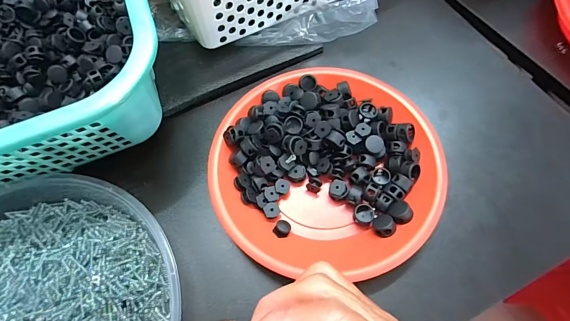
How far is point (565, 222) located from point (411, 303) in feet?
0.476

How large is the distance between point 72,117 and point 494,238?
0.328 m

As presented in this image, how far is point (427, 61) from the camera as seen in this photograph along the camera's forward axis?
353 millimetres

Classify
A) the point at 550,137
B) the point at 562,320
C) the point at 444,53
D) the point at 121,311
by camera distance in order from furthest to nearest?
the point at 562,320 → the point at 444,53 → the point at 550,137 → the point at 121,311

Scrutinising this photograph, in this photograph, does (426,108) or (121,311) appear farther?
(426,108)

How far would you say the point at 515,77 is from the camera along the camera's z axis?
33.8 cm

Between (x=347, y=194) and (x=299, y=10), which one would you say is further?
(x=299, y=10)

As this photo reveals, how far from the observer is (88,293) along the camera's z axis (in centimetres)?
24.1

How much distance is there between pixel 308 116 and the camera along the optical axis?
29.1 centimetres

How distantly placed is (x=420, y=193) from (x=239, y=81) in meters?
0.206

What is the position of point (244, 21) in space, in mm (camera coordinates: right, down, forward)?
(-42, -143, 335)

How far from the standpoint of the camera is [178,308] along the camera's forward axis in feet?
0.752

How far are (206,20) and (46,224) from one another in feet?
0.752

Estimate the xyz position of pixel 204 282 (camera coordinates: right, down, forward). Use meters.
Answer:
(-0.066, 0.100, 0.266)

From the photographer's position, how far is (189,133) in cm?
34.1

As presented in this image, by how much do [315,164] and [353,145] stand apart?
0.122 ft

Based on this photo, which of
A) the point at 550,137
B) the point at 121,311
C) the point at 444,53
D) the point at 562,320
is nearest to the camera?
the point at 121,311

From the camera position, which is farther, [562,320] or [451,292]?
[562,320]

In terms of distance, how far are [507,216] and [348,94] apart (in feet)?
0.564

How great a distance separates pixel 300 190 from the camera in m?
0.295

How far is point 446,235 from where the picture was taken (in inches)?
10.78

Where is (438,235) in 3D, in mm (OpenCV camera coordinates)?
(129, 63, 274)

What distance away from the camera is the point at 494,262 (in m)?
0.261
